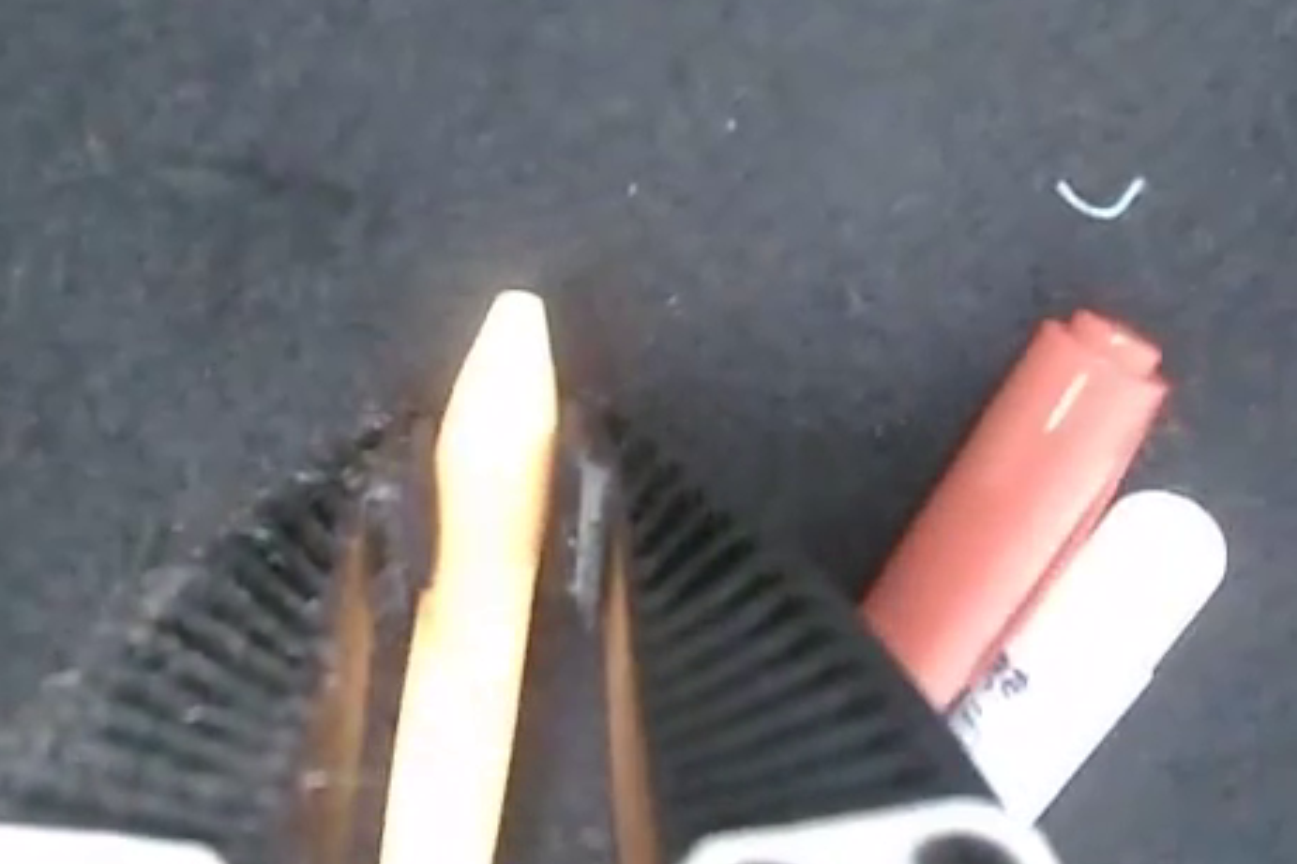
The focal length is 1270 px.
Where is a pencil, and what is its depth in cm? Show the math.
Pixel: (459, 693)
Edges: (415, 627), (526, 643)
Apparent span = sqrt((526 - 415)**2 + (643 - 627)**2) = 112 px
Physical span ~ 1.1 cm
Distance from the camera = focal length * physical span / apparent span = 1270 * 1.1 / 112 = 12.5 cm
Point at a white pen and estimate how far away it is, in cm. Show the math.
Pixel: (1118, 631)
Edges: (1037, 605), (1146, 689)
Apparent span = sqrt((1146 - 1037)**2 + (689 - 605)**2) = 138 px
Physical span ~ 1.4 cm
Distance from the camera = focal length * physical span / apparent span = 1270 * 1.4 / 138 = 12.9 cm
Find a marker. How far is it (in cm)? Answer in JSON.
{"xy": [1005, 505], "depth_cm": 11.5}
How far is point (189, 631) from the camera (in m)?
0.096
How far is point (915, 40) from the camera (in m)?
0.106
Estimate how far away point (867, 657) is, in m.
0.094
